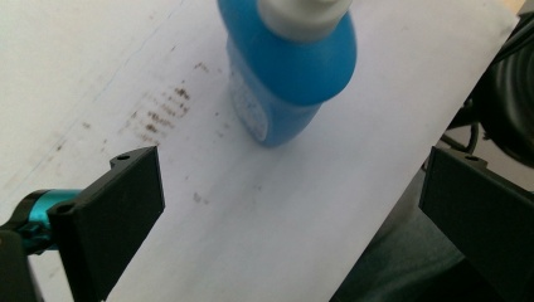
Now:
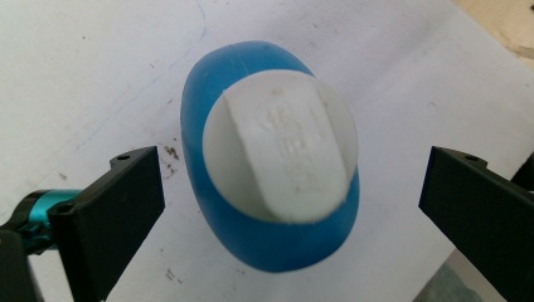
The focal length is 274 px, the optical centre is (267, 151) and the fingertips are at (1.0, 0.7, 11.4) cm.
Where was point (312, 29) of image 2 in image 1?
out of view
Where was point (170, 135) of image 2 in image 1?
[179, 78]
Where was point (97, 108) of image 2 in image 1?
[106, 61]
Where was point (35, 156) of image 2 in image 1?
[57, 110]
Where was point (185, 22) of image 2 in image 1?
out of view
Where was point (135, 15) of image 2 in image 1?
out of view
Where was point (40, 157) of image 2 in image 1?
[62, 111]
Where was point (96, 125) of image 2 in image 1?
[108, 76]
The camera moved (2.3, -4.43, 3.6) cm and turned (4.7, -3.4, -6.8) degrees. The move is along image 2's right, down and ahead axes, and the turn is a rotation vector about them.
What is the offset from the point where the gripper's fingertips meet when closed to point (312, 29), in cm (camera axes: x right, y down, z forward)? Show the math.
Match in image 1: out of view, so can't triangulate
Depth by eye ≈ 27.1 cm
Right of the camera = (x − centre x) × depth / focal length = (312 − 267) × 27.1 / 274 = 4.5 cm
Down from the camera = (y − centre y) × depth / focal length = (29 − 151) × 27.1 / 274 = -12.1 cm
Offset = (right, down, depth) − fingertips = (4.5, -12.1, 27.1) − (1.0, 0.7, 11.4) = (3.5, -12.8, 15.7) cm
Between the fingers? no
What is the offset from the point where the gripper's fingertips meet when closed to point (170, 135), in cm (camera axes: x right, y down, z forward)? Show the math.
Match in image 1: (179, 78)
Lens distortion: small
With the camera's turn undone = (179, 78) rotated by (-4.7, 3.4, 6.8) degrees = (206, 94)
Parallax in y = 94 − 135 = -41 px
Pixels from centre = 94 − 151 = -57 px
Depth = (focal length × move down − pixels from centre × move ahead) / parallax = (274 × (-4.43) − (-57) × 3.6) / (-41) = (-1213.82 − (-205.2)) / (-41) = -1008.62 / (-41) = 24.6 cm
Right of the camera = (x − centre x) × depth / focal length = (170 − 267) × 24.6 / 274 = -8.7 cm
Down from the camera = (y − centre y) × depth / focal length = (135 − 151) × 24.6 / 274 = -1.4 cm
Offset = (right, down, depth) − fingertips = (-8.7, -1.4, 24.6) − (1.0, 0.7, 11.4) = (-9.7, -2.1, 13.2) cm
Between the fingers? no
